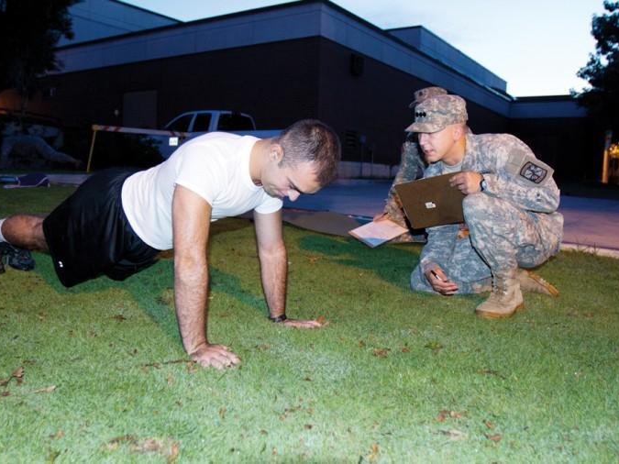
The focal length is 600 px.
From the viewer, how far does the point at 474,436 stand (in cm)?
189

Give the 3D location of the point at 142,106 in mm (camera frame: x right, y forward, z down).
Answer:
(-6430, 22941, -4822)

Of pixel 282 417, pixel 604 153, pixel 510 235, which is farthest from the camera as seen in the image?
pixel 604 153

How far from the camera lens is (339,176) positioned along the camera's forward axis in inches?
758

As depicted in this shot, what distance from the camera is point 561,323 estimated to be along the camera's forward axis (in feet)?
10.7

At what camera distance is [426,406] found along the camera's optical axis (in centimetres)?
208

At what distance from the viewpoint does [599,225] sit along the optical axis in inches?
318

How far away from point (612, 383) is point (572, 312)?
1.21 metres

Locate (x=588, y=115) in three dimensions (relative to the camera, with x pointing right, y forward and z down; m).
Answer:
(13.66, 29.67, -5.73)

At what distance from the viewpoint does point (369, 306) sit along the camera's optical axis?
347cm

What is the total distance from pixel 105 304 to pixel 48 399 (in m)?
1.25

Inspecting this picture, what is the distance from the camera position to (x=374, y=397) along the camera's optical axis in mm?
2142

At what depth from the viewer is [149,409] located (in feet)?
6.47

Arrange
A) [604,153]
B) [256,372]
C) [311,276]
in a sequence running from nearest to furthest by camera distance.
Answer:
[256,372], [311,276], [604,153]

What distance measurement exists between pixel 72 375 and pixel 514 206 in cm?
248

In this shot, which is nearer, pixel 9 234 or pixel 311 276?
pixel 9 234

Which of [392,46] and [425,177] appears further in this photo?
[392,46]

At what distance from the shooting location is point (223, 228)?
6208 mm

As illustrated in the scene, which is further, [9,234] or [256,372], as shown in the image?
[9,234]

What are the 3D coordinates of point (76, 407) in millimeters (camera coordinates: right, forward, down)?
(-765, 1951, 577)

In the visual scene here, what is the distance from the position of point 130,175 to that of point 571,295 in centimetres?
286

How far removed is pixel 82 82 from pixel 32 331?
24.7 metres

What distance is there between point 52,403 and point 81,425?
20cm
